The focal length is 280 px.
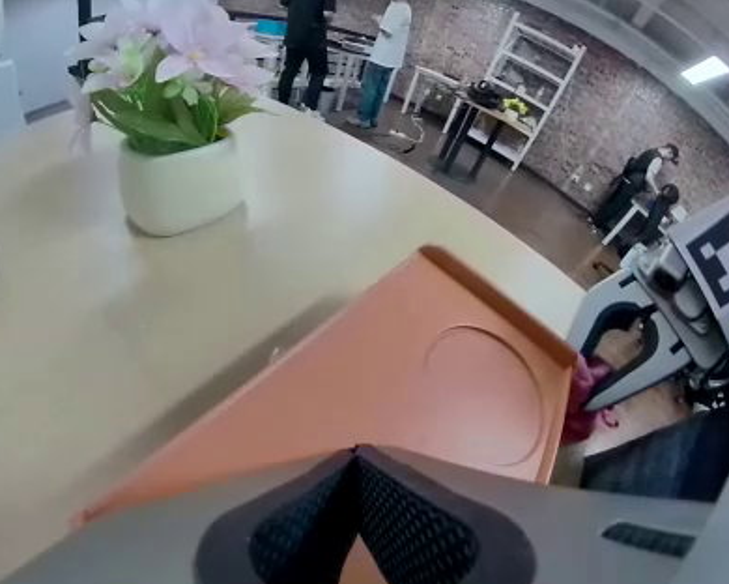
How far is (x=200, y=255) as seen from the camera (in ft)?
0.77

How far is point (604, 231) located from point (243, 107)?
523.5cm

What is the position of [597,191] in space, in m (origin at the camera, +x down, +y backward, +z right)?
(-1.594, -3.634, 3.635)

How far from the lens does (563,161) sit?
145.57 inches

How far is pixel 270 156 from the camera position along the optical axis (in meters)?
0.39

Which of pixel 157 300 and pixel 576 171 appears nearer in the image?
pixel 157 300

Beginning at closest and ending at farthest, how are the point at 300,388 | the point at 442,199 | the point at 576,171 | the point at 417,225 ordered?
the point at 300,388, the point at 417,225, the point at 442,199, the point at 576,171

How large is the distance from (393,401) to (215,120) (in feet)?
0.88

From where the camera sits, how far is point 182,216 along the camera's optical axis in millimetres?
228

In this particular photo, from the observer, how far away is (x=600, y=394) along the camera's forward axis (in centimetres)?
17.7

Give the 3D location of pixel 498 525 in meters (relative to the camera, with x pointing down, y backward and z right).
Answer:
(0.053, -0.050, 0.032)

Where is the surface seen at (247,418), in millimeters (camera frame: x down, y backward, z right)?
(55, -110, -50)

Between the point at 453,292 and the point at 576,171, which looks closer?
the point at 453,292

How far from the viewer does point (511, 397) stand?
0.473 ft

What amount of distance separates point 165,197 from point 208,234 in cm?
5.6

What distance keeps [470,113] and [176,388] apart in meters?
3.11

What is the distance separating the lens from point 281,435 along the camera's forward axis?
0.358 feet

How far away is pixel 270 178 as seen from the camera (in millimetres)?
346

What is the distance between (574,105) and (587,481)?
5.03 metres

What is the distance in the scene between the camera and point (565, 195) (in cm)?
396.6

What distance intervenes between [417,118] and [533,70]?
74.36 inches

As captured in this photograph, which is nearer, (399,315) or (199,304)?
(399,315)

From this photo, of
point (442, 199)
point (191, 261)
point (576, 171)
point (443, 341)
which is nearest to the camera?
point (443, 341)
